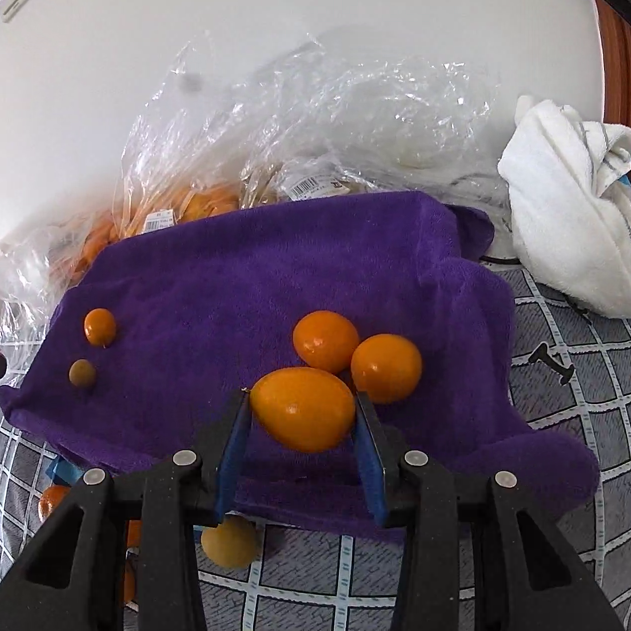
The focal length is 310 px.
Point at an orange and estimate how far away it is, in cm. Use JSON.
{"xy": [387, 364], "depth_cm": 13.2}
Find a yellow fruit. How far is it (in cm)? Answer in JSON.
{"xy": [303, 406], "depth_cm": 10.1}
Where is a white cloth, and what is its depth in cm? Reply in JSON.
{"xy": [553, 219], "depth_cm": 14.0}
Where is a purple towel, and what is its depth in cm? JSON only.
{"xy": [206, 300], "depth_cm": 23.2}
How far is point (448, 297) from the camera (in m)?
0.147
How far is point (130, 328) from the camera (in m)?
0.235
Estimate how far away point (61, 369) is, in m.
0.207
